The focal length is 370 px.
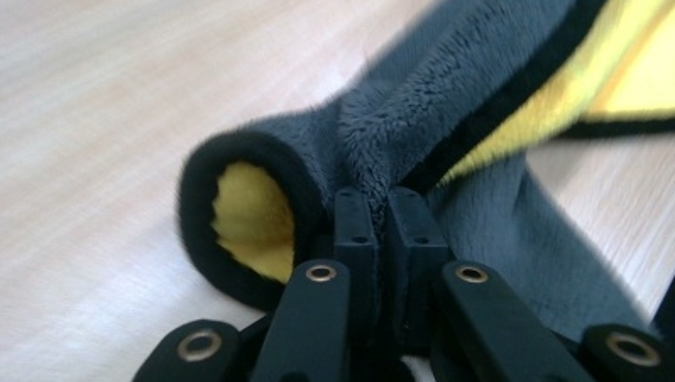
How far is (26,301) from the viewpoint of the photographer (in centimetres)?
10.9

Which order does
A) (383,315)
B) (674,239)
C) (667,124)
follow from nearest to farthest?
(383,315)
(674,239)
(667,124)

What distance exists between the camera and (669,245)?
0.440 ft

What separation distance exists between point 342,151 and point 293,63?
7.6 cm

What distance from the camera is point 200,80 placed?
0.154 m

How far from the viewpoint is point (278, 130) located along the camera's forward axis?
105 mm

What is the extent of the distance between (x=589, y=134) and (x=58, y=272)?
0.205 m

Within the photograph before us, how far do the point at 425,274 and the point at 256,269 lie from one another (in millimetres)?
45

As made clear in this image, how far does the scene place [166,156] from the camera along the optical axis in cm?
13.6

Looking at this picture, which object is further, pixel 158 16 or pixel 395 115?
pixel 158 16

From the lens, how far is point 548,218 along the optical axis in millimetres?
114

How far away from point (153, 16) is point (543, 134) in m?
0.176

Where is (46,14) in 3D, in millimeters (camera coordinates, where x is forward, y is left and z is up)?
(166, 131, 80)

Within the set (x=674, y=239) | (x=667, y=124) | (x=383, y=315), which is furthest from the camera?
(x=667, y=124)

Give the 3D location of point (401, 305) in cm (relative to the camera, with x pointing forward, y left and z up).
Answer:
(7.9, -1.4, -2.5)

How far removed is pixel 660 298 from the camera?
123 mm

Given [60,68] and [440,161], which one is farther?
[60,68]

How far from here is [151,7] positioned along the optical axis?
6.81 inches

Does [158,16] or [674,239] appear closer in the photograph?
[674,239]

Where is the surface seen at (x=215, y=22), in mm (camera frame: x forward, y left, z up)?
(171, 57, 78)

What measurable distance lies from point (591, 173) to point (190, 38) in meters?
0.181

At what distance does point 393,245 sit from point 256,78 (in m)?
0.105

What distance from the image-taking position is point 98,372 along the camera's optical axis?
0.334 feet
